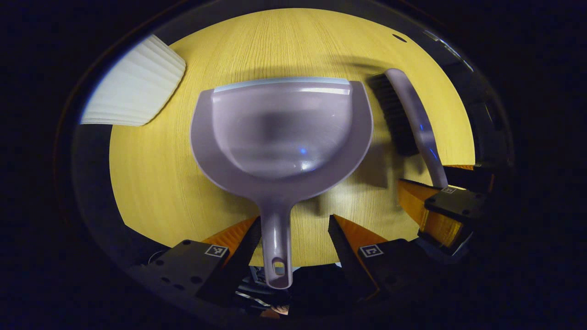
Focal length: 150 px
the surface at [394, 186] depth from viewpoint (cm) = 16.0
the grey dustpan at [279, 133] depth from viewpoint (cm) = 14.5
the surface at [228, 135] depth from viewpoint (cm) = 14.3
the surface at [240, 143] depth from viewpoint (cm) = 14.4
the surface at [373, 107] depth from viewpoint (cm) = 14.9
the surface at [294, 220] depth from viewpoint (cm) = 16.5
